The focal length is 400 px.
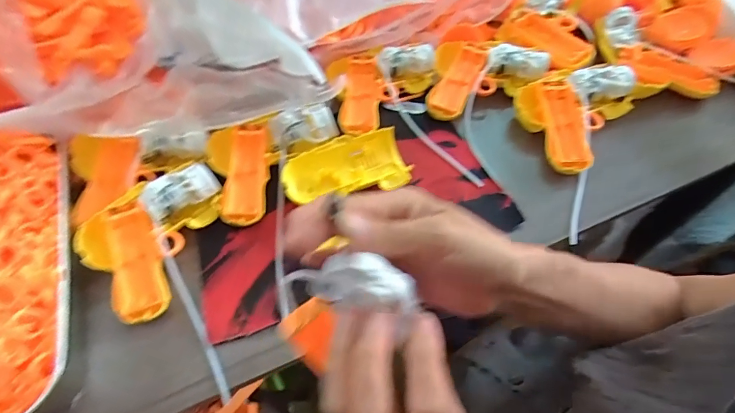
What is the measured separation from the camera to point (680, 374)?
0.765ft

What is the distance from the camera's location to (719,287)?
0.302 m

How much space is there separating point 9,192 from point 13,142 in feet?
0.220

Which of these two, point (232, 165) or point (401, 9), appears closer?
point (232, 165)

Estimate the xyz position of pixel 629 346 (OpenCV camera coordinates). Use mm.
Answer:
(191, 102, 295)

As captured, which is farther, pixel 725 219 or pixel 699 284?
pixel 725 219

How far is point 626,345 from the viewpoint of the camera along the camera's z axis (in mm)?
298

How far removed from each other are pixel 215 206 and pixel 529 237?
322 millimetres

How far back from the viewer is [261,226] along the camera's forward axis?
0.421 m

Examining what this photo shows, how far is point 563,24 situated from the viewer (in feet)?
1.711

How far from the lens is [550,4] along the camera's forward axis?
0.531 metres

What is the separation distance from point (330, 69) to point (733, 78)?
1.607 ft

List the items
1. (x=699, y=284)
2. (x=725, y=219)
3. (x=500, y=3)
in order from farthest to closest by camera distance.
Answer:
(x=725, y=219) → (x=500, y=3) → (x=699, y=284)

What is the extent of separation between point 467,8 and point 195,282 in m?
0.467

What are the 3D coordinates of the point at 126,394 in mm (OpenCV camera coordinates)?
(-206, 161, 345)

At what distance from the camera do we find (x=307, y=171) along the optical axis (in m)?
0.431

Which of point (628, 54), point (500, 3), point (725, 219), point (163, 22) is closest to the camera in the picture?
point (163, 22)

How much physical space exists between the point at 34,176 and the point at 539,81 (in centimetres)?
54.7

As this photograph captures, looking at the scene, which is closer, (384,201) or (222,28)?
(384,201)

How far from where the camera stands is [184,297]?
37.4cm

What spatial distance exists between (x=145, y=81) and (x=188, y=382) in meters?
0.303

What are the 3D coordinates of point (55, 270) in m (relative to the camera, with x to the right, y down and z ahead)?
(-0.266, 0.054, 0.345)

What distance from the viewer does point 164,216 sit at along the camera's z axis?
1.311ft
